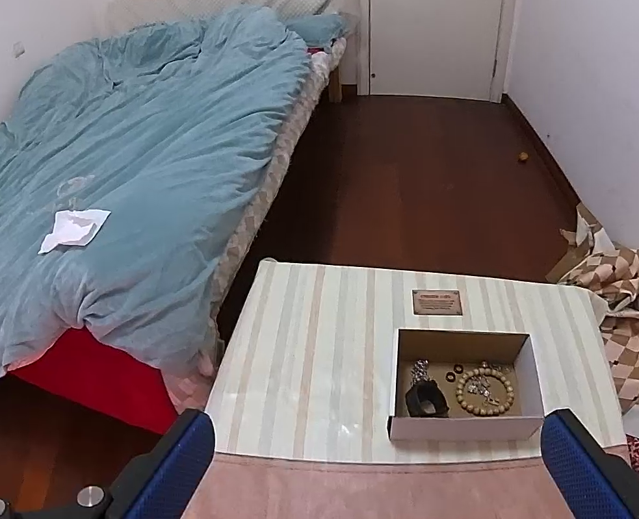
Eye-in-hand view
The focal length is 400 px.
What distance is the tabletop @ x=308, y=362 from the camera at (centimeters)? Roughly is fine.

53

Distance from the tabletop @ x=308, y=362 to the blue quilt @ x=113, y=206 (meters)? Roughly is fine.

0.39

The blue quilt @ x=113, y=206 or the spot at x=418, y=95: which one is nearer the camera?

blue quilt @ x=113, y=206

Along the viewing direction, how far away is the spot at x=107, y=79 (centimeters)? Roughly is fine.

156

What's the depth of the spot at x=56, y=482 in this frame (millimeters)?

800

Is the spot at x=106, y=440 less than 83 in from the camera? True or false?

True.

